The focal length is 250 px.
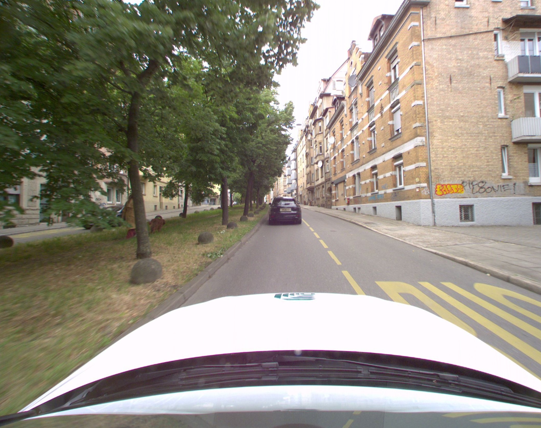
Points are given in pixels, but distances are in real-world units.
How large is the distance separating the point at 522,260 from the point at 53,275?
9.78 metres

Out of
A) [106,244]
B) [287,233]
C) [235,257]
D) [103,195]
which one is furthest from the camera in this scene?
[287,233]

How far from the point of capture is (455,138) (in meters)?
12.2

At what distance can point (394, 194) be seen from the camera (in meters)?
15.1

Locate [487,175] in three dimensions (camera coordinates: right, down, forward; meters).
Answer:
(11.47, -2.00, 12.13)

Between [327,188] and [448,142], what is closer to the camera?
[448,142]

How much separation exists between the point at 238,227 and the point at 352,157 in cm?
1590

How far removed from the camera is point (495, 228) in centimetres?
1054

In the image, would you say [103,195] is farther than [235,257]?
No

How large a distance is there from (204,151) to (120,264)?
23.5 ft

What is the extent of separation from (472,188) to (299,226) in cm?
932

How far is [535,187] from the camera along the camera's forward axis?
39.6 feet

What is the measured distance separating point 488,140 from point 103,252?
57.2 feet

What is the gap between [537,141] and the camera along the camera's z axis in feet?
39.2

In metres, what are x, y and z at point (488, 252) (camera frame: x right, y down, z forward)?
(5.75, 1.00, 6.18)

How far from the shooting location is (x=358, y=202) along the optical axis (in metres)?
21.9

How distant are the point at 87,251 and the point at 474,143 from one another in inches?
683

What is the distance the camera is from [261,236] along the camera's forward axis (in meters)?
10.6

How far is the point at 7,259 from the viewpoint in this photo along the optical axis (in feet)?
22.8

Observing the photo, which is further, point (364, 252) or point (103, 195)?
point (364, 252)

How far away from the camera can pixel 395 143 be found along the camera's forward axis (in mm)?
14537

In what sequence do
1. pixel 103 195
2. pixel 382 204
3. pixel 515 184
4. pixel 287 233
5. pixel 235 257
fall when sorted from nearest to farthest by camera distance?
pixel 103 195, pixel 235 257, pixel 287 233, pixel 515 184, pixel 382 204

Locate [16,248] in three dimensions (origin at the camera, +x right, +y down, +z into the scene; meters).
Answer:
(-7.77, 1.02, 8.54)
